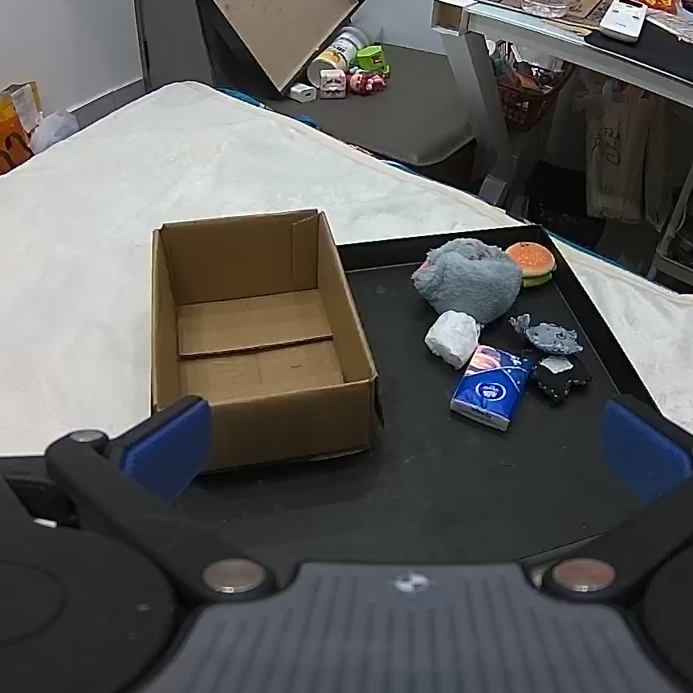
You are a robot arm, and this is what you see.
**Does the grey toy at [467, 275] have a width larger than 2 inches? Answer in JSON.**
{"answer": true}

**How far off is the black tray at [446, 488] from the white blanket at [4, 325] in inches? Round it. Answer in JSON.**
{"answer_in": 19}

